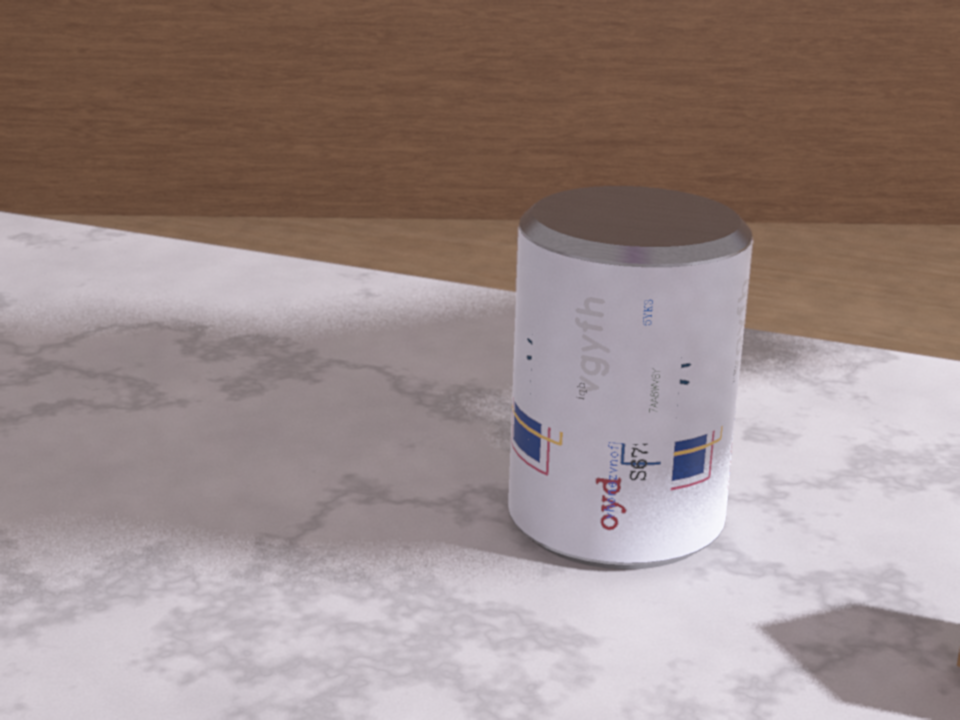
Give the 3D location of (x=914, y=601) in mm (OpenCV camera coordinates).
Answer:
(137, 76, 477)

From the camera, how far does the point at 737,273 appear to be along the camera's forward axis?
464 mm

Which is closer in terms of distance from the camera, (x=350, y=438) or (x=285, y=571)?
(x=285, y=571)

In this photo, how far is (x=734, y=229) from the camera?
46.8 cm

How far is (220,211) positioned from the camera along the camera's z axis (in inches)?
151.61

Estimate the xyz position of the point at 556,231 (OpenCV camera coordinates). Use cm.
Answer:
(2.3, -3.9, 46.1)

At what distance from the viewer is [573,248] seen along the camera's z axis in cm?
45.4

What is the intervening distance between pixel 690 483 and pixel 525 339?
70mm

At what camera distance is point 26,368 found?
63.1 centimetres

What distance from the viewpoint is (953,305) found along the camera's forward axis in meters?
3.384

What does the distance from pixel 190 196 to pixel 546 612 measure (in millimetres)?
3485

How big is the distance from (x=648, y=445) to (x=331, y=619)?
11.1 centimetres

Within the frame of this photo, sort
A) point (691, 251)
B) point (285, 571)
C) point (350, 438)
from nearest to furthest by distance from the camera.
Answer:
point (691, 251), point (285, 571), point (350, 438)

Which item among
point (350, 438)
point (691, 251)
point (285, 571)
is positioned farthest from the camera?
point (350, 438)

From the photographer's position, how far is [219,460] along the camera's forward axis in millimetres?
557

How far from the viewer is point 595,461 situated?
18.65 inches

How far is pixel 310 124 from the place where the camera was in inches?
148.64

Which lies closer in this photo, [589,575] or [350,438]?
[589,575]

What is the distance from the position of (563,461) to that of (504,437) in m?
0.103

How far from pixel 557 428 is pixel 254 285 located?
0.295 meters

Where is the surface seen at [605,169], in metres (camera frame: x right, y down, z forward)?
(0.320, -0.486, 3.855)

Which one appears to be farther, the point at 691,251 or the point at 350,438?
the point at 350,438

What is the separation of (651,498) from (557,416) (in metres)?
0.040
